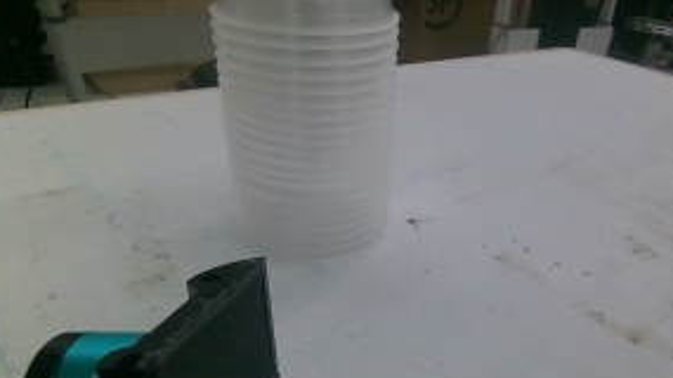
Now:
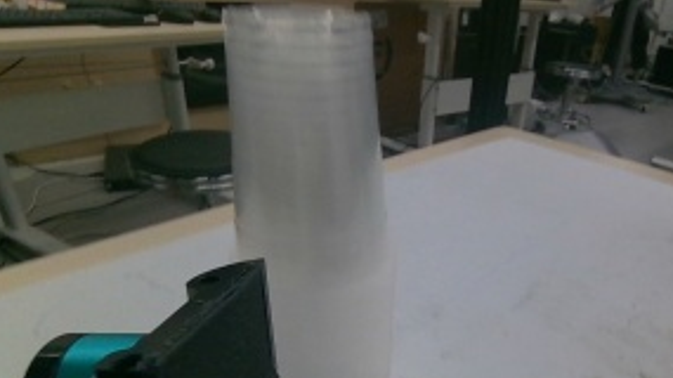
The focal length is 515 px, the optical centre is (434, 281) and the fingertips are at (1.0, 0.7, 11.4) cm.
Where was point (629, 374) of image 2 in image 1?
[668, 237]
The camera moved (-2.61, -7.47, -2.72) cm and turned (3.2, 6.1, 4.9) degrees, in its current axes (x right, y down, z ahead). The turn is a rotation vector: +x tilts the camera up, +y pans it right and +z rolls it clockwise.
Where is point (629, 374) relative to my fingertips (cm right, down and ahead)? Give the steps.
Same point in image 1: (668, 237)
Lens distortion: small
Without the rotation = (668, 237) rotated by (-3.2, -6.1, -4.9) degrees = (601, 250)
Shift in y = 250 − 374 = -124 px
Pixels from centre = 250 − 281 = -31 px
Depth = (focal length × move down − pixels from centre × move ahead) ÷ shift = (515 × (-7.47) − (-31) × (-2.72)) ÷ (-124) = (-3847.05 − 84.32) ÷ (-124) = -3931.37 ÷ (-124) = 31.7 cm
Right of the camera = (x − centre x) × depth ÷ focal length = (629 − 434) × 31.7 ÷ 515 = 12.0 cm
Down from the camera = (y − centre y) × depth ÷ focal length = (374 − 281) × 31.7 ÷ 515 = 5.7 cm
From the fingertips = (right, down, depth) − fingertips = (12.0, 5.7, 31.7) − (1.0, 0.7, 11.4) = (11.0, 5.0, 20.3) cm
Would the fingertips close on that exact spot? no
